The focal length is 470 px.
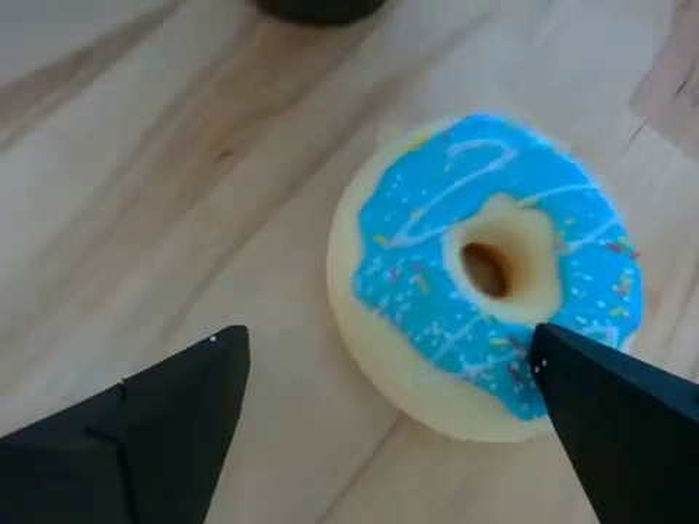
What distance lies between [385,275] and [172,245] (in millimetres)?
56

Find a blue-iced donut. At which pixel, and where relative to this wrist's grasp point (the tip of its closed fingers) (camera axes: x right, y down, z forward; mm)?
(488,270), offset (26, -18, 15)

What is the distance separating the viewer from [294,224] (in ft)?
0.43

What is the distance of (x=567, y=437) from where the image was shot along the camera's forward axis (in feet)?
0.30

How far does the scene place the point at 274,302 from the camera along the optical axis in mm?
124

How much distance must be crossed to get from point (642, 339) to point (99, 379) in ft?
0.50

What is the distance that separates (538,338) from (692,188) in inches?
4.38

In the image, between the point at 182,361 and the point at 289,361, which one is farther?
the point at 289,361

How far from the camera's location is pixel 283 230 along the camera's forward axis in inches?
5.12

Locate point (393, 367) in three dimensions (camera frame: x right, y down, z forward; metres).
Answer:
(0.010, 0.024, 0.109)

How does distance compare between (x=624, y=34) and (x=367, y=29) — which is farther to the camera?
(x=624, y=34)

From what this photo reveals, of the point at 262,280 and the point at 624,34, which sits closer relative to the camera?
the point at 262,280

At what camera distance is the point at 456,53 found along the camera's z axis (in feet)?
0.53

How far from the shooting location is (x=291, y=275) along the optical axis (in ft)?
0.42

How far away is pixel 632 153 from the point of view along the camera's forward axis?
0.17 metres

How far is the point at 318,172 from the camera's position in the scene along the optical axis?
137mm

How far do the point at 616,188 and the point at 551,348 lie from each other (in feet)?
0.29

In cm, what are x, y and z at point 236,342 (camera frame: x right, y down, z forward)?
(-2.4, 1.7, 9.9)
